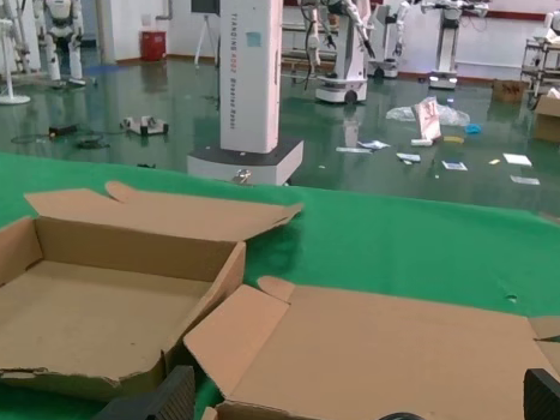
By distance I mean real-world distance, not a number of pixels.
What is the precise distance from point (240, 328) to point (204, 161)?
7.319ft

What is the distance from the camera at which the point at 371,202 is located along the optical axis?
2.463 ft

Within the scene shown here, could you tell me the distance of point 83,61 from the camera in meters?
6.65

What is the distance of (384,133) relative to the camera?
4.24m

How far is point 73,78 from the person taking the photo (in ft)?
18.85

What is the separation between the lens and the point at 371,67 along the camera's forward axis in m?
6.57

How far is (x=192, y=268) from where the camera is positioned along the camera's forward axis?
0.52 meters

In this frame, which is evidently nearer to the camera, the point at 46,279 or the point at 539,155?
the point at 46,279

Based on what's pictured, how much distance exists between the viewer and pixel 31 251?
1.790 feet

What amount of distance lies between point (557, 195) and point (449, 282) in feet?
9.75

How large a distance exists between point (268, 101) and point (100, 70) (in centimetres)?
507.4

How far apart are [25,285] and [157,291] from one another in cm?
13.4

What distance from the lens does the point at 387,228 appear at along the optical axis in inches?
26.01

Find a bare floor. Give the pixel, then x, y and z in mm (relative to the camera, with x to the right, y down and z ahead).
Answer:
(350, 160), at (541, -379, 3536)

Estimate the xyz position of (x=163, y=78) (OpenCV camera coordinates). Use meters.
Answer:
(-1.550, -1.767, 6.372)

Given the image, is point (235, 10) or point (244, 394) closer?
point (244, 394)

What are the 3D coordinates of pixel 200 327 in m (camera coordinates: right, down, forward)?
(-0.057, 0.085, 0.354)

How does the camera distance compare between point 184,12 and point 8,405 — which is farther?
point 184,12
